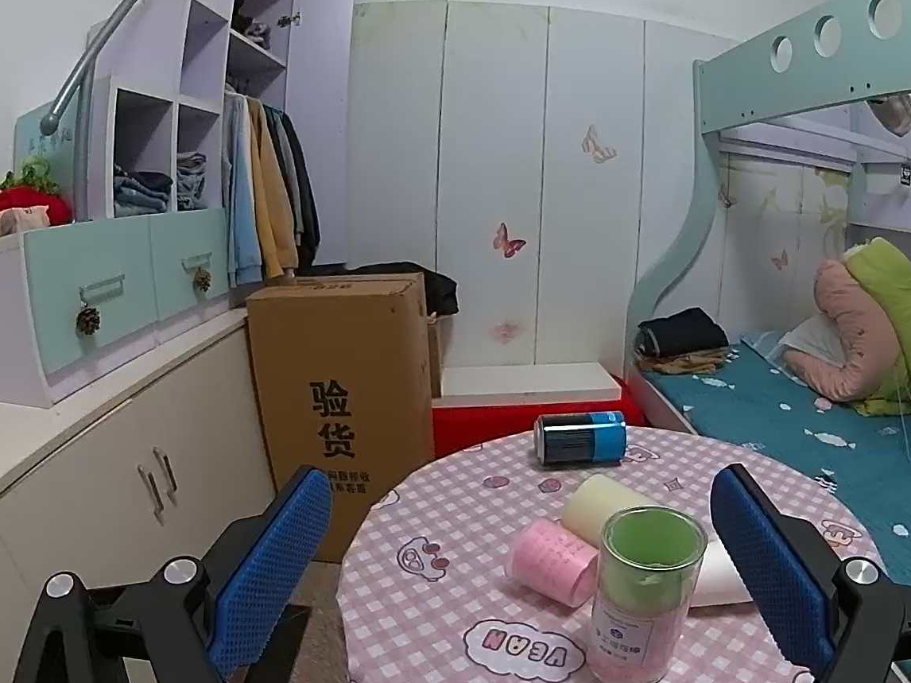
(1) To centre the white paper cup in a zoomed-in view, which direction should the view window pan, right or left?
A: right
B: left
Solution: A
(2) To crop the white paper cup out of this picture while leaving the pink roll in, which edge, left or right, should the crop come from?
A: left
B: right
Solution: B
